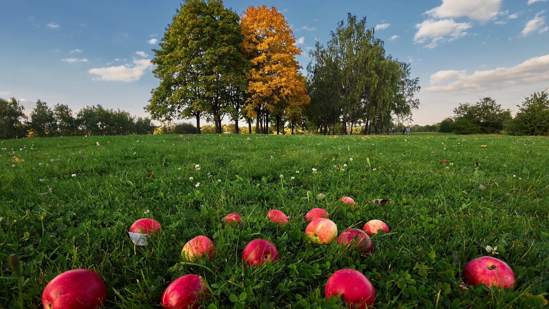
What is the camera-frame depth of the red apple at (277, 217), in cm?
56.7
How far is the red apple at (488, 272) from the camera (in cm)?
39.2
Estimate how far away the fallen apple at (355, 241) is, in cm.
47.9
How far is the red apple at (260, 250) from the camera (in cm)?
42.1
